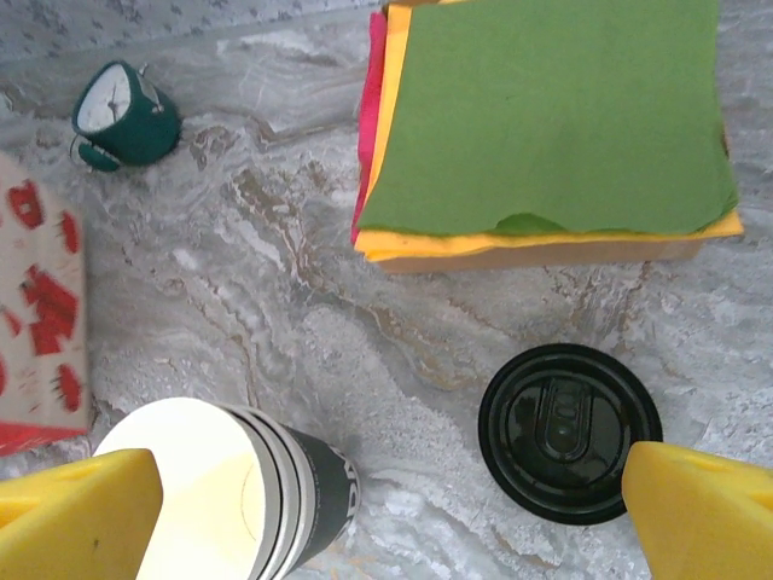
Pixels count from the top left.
Guess how far the counter at (243, 278) is from the lens. (in centimeters)
38.7
How wide is the small green clock at (122, 119) where the fingers would close on it (centimeters)?
9.5
